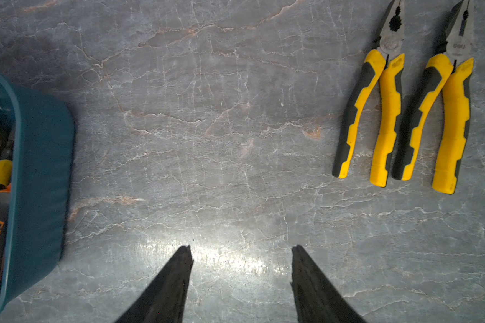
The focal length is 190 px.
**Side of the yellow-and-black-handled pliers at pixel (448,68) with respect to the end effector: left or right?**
right

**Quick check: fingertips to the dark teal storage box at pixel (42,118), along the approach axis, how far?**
125 millimetres

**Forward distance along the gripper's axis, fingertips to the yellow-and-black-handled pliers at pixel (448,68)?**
132 millimetres

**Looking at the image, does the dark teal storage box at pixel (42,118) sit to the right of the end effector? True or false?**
false

